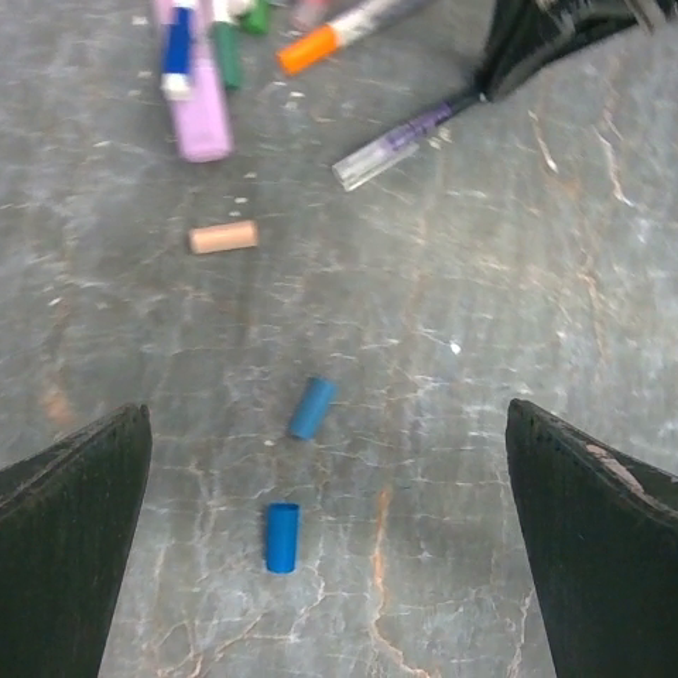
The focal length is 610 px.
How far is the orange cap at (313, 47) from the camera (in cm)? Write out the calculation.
Real span ≈ 3.0 cm
Endpoints: (283, 66), (335, 34)
Span in pixels = sqrt((335 - 283)^2 + (66 - 34)^2) = 61 px
Distance = focal length * real span / span in pixels = 610 * 3.0 / 61 = 30.0 cm
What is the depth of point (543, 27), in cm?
23.8
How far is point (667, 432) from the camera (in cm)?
33.0
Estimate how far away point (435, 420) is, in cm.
31.5
